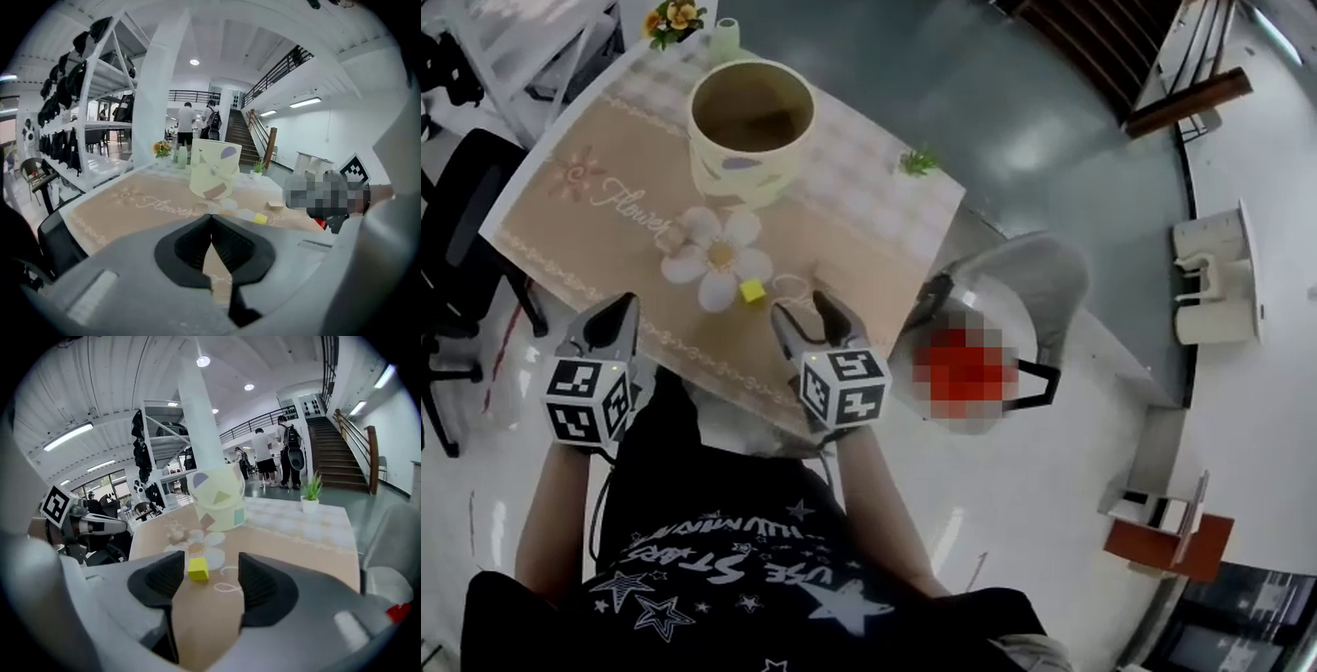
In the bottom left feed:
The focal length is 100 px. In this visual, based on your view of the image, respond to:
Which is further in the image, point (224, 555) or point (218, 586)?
point (224, 555)

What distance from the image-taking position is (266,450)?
2142mm

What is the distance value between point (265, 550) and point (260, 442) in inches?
108.94

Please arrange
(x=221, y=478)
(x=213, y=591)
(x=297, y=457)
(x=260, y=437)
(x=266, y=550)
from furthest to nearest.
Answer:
(x=260, y=437) > (x=297, y=457) > (x=221, y=478) > (x=266, y=550) > (x=213, y=591)

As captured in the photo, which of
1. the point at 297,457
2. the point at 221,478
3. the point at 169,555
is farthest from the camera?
the point at 297,457

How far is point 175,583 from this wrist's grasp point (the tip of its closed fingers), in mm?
47

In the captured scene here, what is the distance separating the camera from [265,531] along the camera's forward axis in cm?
24.4

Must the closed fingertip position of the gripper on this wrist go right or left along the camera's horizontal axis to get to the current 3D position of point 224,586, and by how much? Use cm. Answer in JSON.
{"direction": "right", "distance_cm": 2.7}

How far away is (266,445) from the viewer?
210.0 cm

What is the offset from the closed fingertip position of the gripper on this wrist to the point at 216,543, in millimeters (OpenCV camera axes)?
(20, 49, 143)

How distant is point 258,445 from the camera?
2175mm

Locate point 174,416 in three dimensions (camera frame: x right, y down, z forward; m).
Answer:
(-0.529, -1.221, 1.073)

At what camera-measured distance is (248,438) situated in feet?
16.355

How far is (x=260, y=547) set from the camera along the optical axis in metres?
0.197

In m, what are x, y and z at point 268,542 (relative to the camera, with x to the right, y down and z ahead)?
(0.132, 0.089, 0.204)

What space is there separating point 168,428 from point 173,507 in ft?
3.166

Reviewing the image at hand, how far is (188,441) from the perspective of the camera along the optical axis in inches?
39.56

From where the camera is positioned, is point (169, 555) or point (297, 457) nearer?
point (169, 555)

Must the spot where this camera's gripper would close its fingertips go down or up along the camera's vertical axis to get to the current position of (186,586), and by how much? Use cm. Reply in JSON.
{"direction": "down", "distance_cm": 9.6}

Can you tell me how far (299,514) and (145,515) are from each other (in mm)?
1381

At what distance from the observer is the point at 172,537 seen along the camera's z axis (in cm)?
30.1

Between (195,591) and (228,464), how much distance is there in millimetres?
284

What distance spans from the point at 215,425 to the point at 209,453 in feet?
1.178

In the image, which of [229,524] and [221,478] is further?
[229,524]

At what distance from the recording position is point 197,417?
777 mm

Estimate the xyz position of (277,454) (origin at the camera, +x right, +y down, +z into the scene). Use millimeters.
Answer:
(1922, -1447, 2439)

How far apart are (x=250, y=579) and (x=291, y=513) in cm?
31.5
